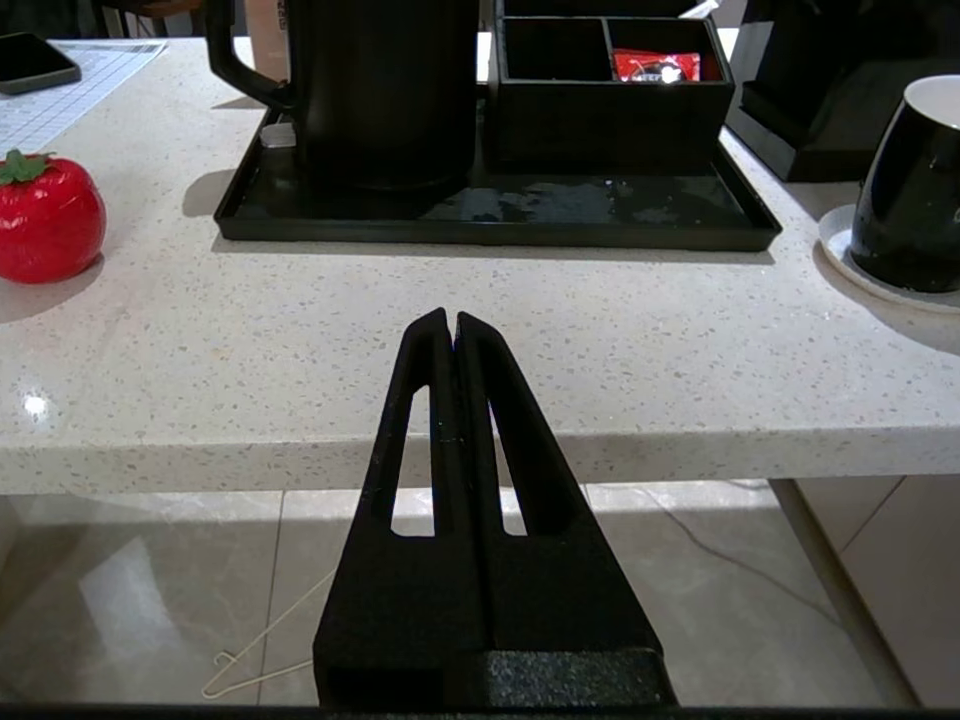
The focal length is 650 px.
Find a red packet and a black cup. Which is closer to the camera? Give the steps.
Red packet: at (646, 66), depth: about 50.3 cm
Black cup: at (943, 221), depth: about 33.9 cm
Depths: 33.9 < 50.3
Answer: black cup
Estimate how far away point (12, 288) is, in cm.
39.7
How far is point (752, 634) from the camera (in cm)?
112.2
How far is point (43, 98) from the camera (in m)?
0.62
